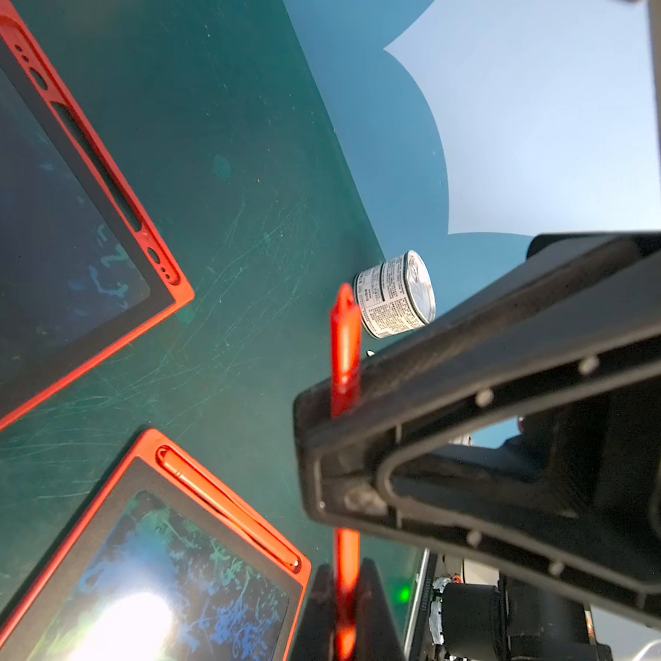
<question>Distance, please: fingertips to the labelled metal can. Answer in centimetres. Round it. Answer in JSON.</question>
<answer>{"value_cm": 28}</answer>
